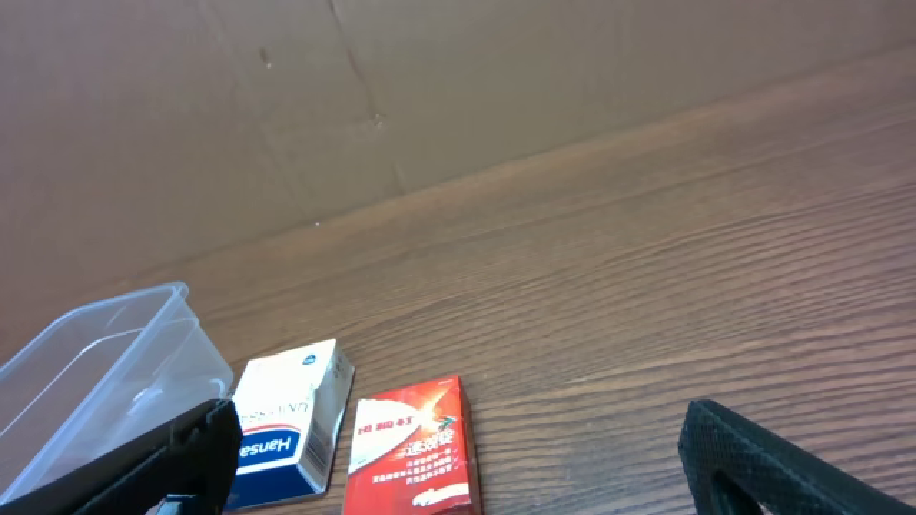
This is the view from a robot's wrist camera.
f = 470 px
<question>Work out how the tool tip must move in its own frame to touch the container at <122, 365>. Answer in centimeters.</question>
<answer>left: 22.7 cm, down: 12.7 cm and forward: 18.1 cm</answer>
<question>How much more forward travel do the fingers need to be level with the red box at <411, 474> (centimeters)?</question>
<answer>~10.7 cm</answer>
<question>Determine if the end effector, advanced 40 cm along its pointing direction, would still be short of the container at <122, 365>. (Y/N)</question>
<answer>N</answer>
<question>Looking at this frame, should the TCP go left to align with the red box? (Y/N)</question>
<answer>Y</answer>
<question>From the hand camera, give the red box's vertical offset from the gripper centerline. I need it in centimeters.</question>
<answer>down: 14.1 cm</answer>
